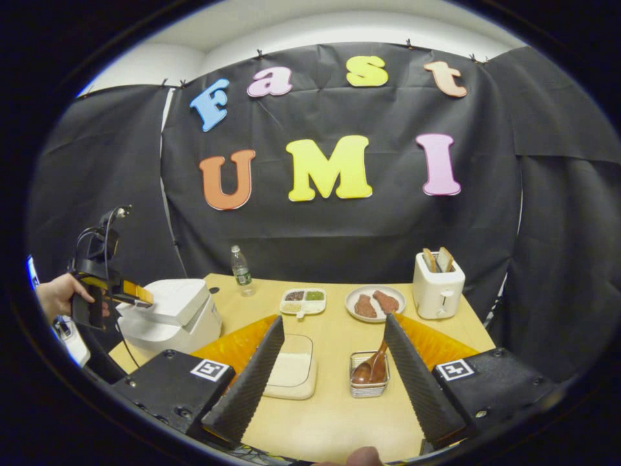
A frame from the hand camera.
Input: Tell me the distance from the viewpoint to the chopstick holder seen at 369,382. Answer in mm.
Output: 272 mm
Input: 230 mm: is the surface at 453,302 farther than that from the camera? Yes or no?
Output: Yes
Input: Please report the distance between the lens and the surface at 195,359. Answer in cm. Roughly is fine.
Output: 7 cm
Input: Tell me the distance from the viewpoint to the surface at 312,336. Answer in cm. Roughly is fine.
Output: 53 cm
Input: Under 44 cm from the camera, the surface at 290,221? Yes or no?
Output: No
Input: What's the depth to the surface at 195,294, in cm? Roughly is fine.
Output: 46 cm
